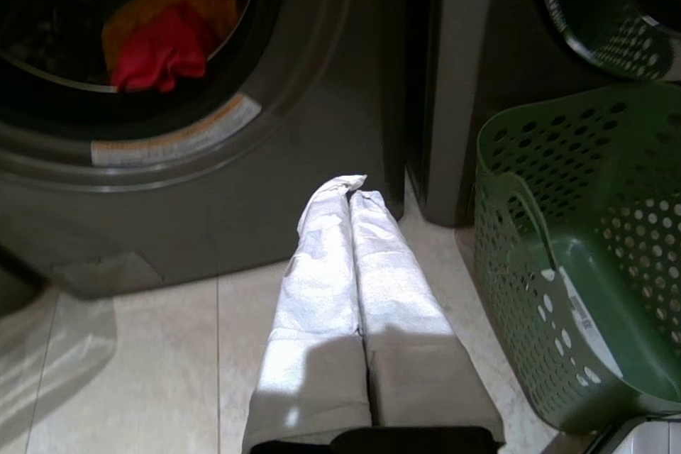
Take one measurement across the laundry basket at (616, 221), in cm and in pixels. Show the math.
Actual span ≈ 40.3 cm
Edges: (616, 85), (616, 418)
Apparent span = 418 − 85 = 333 px
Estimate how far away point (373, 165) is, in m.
0.705
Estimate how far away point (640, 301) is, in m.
0.706
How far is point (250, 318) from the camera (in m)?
0.826
